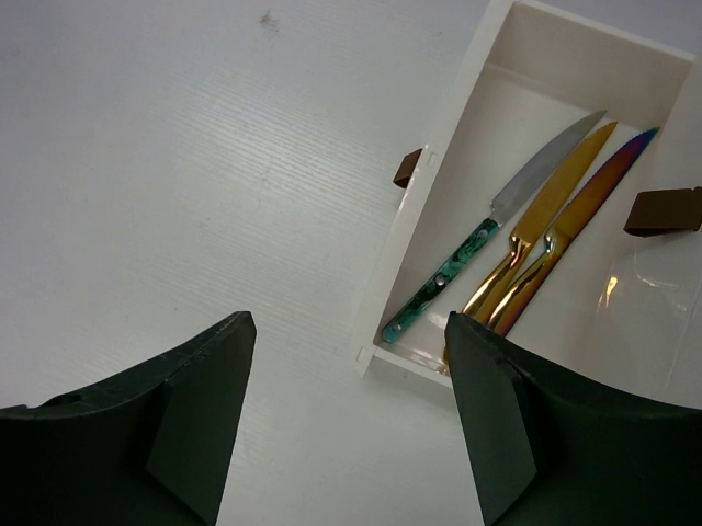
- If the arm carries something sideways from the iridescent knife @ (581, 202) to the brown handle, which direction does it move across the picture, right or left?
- left
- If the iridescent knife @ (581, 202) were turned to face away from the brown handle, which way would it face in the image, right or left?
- right
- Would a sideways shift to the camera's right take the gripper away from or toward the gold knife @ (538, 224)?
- toward
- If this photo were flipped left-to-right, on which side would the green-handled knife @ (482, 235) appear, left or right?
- left
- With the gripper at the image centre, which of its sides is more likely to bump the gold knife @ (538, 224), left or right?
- right
